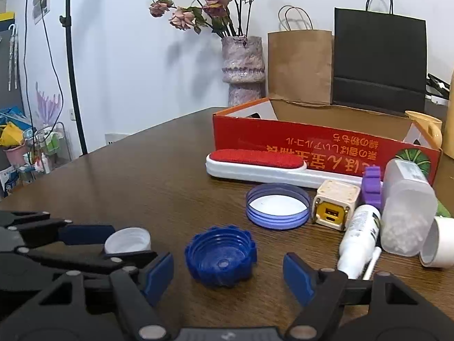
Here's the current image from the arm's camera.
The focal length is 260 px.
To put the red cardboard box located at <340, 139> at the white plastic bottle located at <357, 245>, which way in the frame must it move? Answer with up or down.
Down
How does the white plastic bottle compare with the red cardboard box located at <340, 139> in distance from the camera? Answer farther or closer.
Closer
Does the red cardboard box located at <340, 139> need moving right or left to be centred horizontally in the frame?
Left
